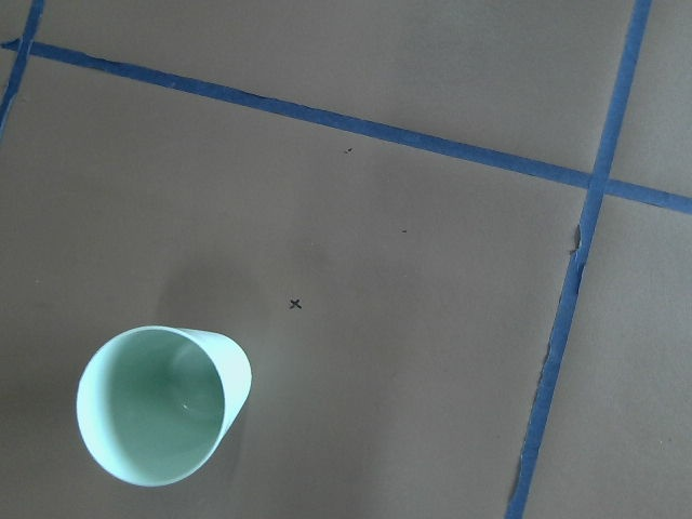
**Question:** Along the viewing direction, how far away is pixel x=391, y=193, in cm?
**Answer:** 32.4

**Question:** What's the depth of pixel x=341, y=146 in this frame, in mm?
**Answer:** 328

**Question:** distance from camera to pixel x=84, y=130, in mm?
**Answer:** 342

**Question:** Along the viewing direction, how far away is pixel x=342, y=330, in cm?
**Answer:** 32.1

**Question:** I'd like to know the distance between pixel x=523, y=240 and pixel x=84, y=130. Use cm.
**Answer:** 30.2

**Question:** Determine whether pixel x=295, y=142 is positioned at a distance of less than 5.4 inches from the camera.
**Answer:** Nope

